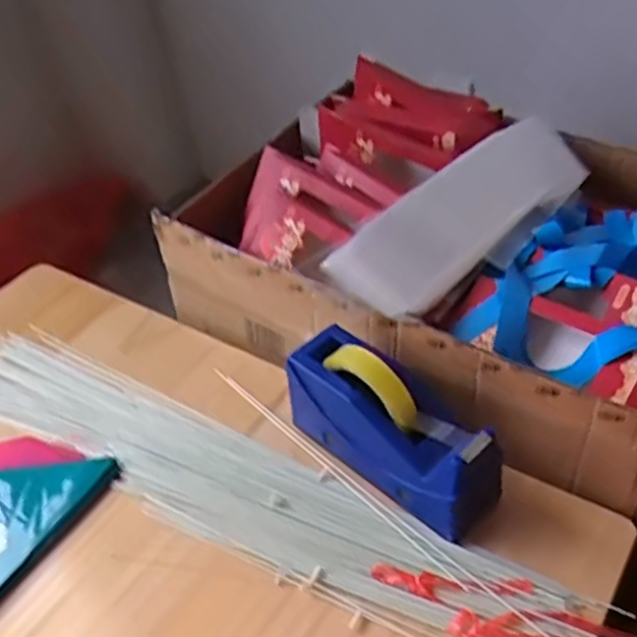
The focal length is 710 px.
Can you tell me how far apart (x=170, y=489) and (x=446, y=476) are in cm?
26.2

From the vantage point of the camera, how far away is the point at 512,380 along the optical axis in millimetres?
607

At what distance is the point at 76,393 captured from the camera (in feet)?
2.504

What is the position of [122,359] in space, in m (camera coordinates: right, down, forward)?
(-0.223, 0.048, 0.836)

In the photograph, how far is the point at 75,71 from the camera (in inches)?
67.31

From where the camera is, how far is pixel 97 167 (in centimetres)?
180.8

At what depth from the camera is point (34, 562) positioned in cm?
63.0

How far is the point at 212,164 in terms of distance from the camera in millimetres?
2079

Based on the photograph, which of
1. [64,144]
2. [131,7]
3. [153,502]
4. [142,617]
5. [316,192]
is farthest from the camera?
[131,7]

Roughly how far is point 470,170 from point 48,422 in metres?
0.536

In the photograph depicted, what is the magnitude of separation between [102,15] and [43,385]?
5.284ft

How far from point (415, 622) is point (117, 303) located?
51.0 cm

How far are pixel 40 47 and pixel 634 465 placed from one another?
1539 mm

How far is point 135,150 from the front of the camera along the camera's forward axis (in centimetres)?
187.3

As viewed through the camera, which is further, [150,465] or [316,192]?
[316,192]

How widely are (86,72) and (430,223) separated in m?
1.281

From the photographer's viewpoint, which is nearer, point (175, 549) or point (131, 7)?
point (175, 549)

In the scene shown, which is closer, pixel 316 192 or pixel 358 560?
pixel 358 560

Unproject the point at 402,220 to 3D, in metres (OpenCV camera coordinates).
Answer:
(0.083, -0.096, 0.699)

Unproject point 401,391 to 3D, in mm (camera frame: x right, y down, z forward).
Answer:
(70, 62, 591)

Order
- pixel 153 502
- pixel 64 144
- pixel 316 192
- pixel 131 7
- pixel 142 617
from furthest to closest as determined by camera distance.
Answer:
pixel 131 7 > pixel 64 144 > pixel 316 192 > pixel 153 502 > pixel 142 617

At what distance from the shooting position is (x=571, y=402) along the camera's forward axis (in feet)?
1.895

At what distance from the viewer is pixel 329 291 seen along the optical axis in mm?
699
